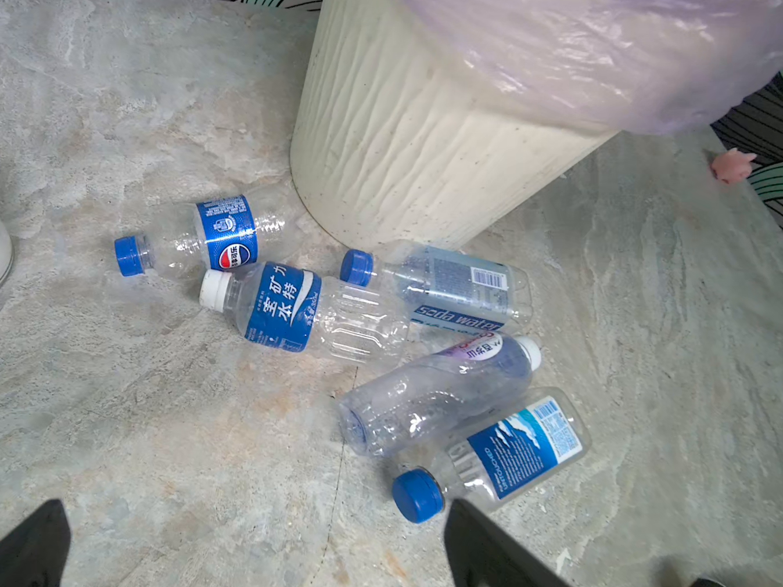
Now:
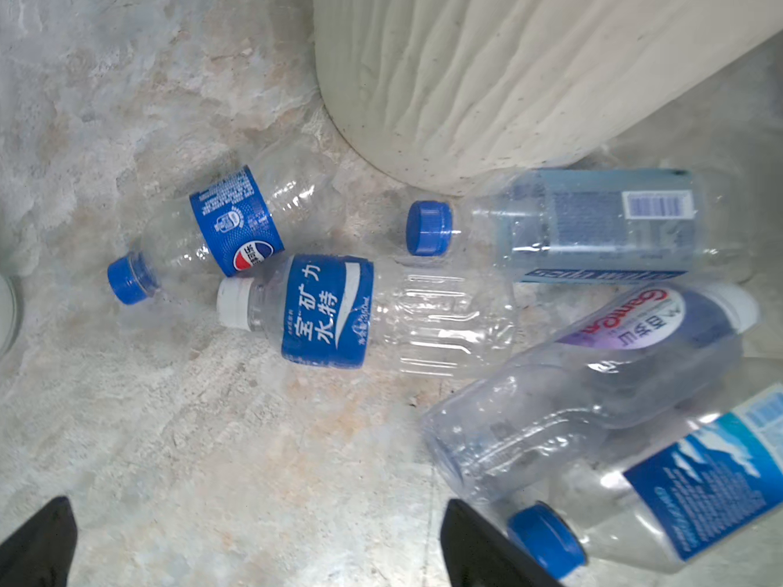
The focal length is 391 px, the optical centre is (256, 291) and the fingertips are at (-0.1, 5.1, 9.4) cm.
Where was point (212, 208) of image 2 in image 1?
[214, 213]
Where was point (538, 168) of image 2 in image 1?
[426, 244]
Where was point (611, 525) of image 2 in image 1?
[459, 476]
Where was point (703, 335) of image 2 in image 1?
[511, 358]
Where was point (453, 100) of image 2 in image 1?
[382, 181]
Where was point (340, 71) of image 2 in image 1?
[312, 154]
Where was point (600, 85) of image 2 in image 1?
[459, 188]
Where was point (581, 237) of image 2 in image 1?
[448, 287]
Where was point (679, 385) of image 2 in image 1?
[499, 391]
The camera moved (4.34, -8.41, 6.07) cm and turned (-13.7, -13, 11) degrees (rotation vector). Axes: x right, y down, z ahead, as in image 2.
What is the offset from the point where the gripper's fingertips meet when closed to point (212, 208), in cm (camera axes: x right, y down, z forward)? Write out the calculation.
Match in image 1: (214, 213)
Lens distortion: small
Corrected for the turn = (214, 213) rotated by (13.7, 13, -11) degrees = (278, 111)
Parallax in y = 111 - 208 = -97 px
Pixels from centre = 111 - 291 = -180 px
Depth = (focal length * move down - pixels from centre * move ahead) / parallax = (391 * (-8.41) - (-180) * 6.07) / (-97) = (-3288.31 - (-1092.6)) / (-97) = -2195.71 / (-97) = 22.6 cm
Right of the camera: about -2.6 cm
Down from the camera: about -4.5 cm
From the fingertips = (right, down, depth) - fingertips = (-2.6, -4.5, 22.6) - (-0.1, 5.1, 9.4) = (-2.5, -9.6, 13.2) cm
Between the fingers? no
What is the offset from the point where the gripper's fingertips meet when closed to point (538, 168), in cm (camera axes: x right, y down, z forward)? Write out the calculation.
Match in image 1: (426, 244)
Lens distortion: small
Corrected for the turn = (426, 244) rotated by (13.7, 13, -11) degrees = (539, 80)
Parallax in y = 80 - 168 = -88 px
Pixels from centre = 80 - 291 = -211 px
Depth = (focal length * move down - pixels from centre * move ahead) / parallax = (391 * (-8.41) - (-211) * 6.07) / (-88) = (-3288.31 - (-1280.77)) / (-88) = -2007.54 / (-88) = 22.8 cm
Right of the camera: about 16.5 cm
Down from the camera: about -6.7 cm
From the fingertips = (right, down, depth) - fingertips = (16.5, -6.7, 22.8) - (-0.1, 5.1, 9.4) = (16.6, -11.8, 13.4) cm
Between the fingers? no
